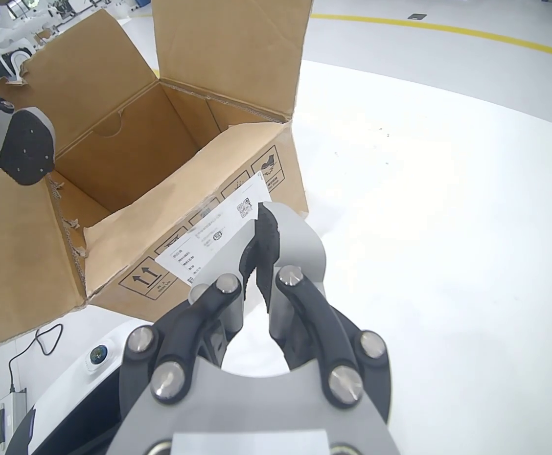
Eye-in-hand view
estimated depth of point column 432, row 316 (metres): 0.256
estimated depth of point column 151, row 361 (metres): 0.063
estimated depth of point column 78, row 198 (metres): 0.324
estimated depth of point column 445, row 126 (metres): 0.378
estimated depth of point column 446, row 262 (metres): 0.280
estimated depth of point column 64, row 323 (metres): 1.047
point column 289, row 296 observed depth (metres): 0.080
